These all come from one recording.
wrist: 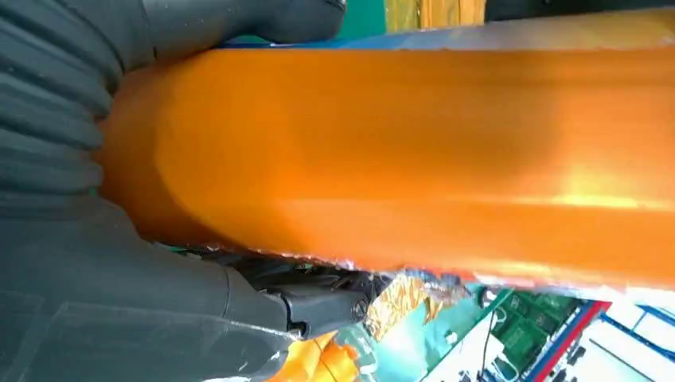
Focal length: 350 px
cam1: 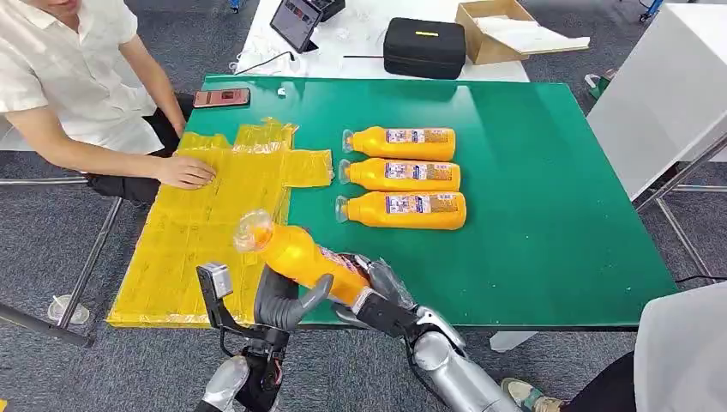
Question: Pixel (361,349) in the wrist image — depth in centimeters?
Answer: about 38.8 cm

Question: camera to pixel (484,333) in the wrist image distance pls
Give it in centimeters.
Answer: about 77.4 cm

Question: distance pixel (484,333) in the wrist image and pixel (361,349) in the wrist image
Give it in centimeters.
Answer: about 51.1 cm

